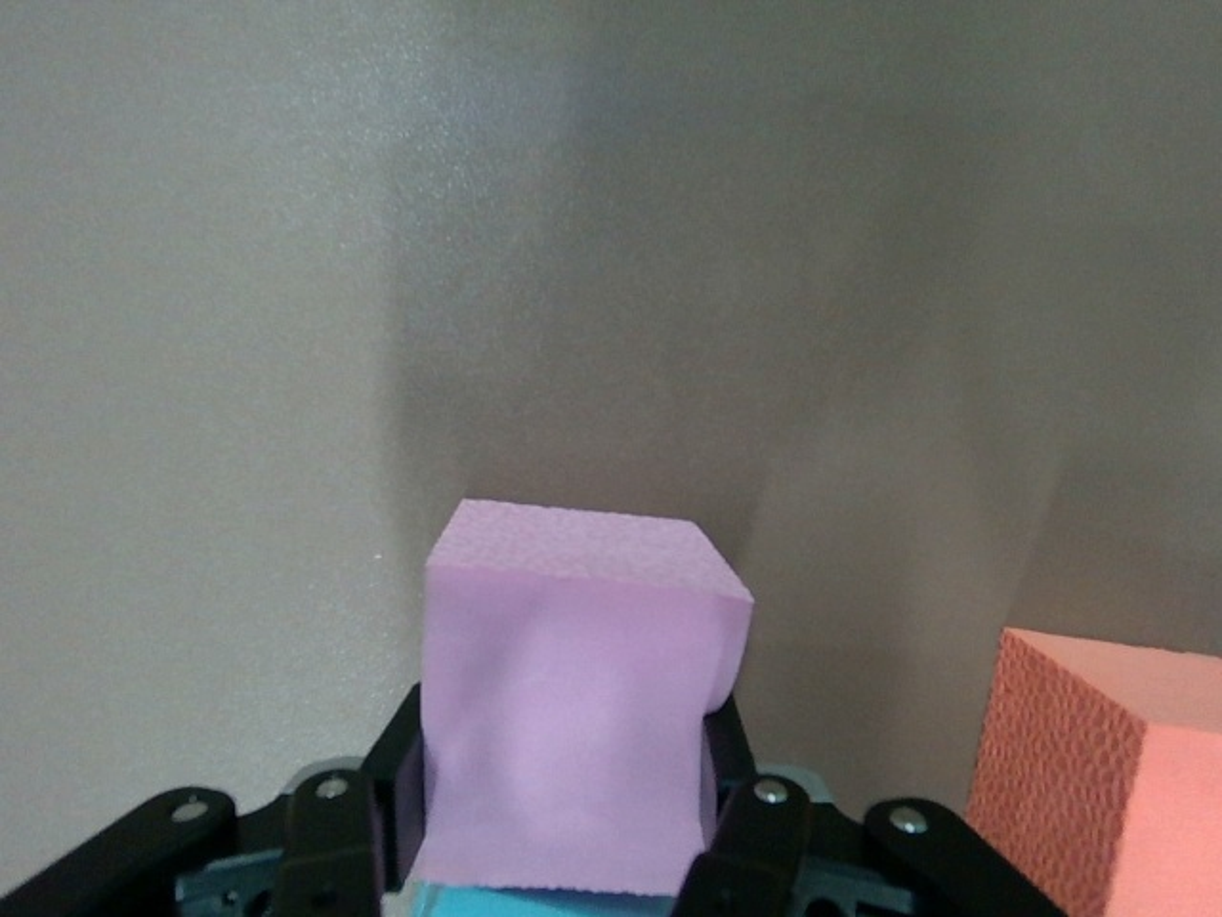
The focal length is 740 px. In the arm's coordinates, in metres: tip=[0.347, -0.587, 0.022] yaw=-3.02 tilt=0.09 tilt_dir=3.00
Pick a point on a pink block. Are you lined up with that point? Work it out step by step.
Pink block: pixel (575, 671)
Going straight down, the gripper lands at: (570, 746)
Offset right in the picture: about 0.002 m
Offset up in the picture: about 0.029 m
Picture right, in the arm's axes = (cos(yaw), sin(yaw)) = (cos(-3.02), sin(-3.02)) = (-0.993, -0.121)
Picture up, in the arm's axes = (-sin(yaw), cos(yaw)) = (0.121, -0.993)
Move = offset right * picture right + offset up * picture up = 0.002 * (-0.993, -0.121) + 0.029 * (0.121, -0.993) = (0.002, -0.029) m
Goal = tip + move = (0.347, -0.587) + (0.002, -0.029) = (0.349, -0.616) m
Length of the move = sqrt(0.002^2 + (-0.029)^2) = 0.029 m
Lined up (within 0.02 m)? 0.029 >= 0.02, so no
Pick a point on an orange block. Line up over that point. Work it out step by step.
Orange block: pixel (1110, 772)
Going straight down, the gripper lands at: (570, 746)
Offset right in the picture: about 0.115 m
Offset up in the picture: about -0.005 m
Picture right, in the arm's axes = (cos(yaw), sin(yaw)) = (cos(-3.02), sin(-3.02)) = (-0.993, -0.121)
Picture up, in the arm's axes = (-sin(yaw), cos(yaw)) = (0.121, -0.993)
Move = offset right * picture right + offset up * picture up = 0.115 * (-0.993, -0.121) + (-0.005) * (0.121, -0.993) = (-0.115, -0.009) m
Goal = tip + move = (0.347, -0.587) + (-0.115, -0.009) = (0.232, -0.596) m
Length of the move = sqrt((-0.115)^2 + (-0.009)^2) = 0.115 m
Already lined up (within 0.02 m)? 0.115 >= 0.02, so no
